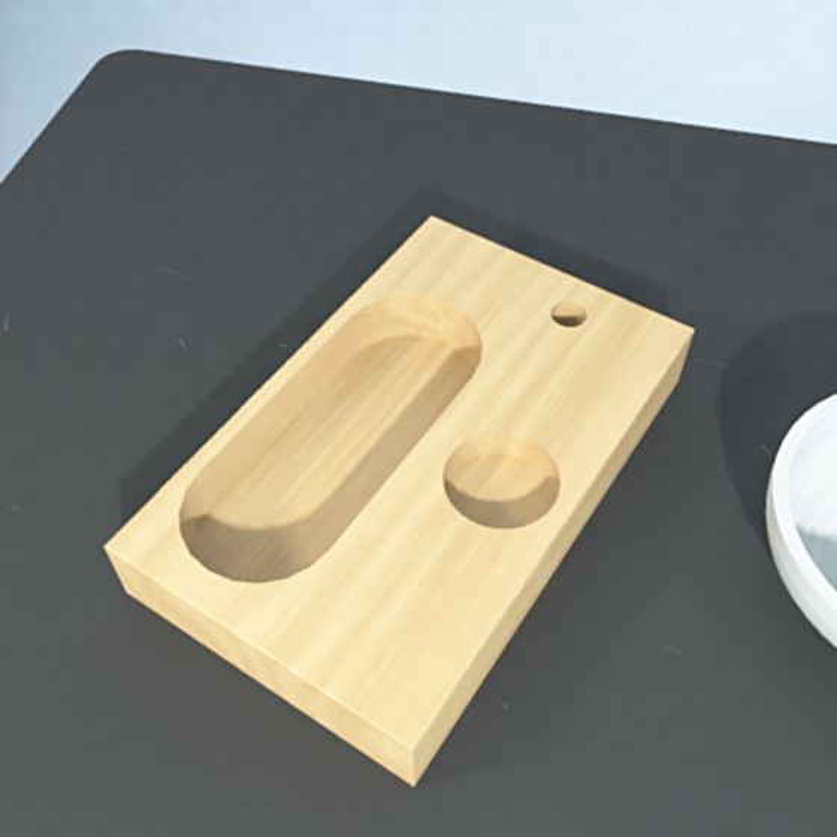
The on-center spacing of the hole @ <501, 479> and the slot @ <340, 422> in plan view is 5.5 centimetres.
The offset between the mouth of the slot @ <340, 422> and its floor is 2.1 centimetres.
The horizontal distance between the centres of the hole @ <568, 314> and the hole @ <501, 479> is 7.5 centimetres.
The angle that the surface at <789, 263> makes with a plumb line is 90°.
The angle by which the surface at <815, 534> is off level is 40°.
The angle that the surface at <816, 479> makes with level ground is 54°.
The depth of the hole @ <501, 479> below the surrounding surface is 1.2 centimetres.
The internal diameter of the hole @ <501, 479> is 3.6 centimetres.
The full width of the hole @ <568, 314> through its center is 1.3 centimetres.
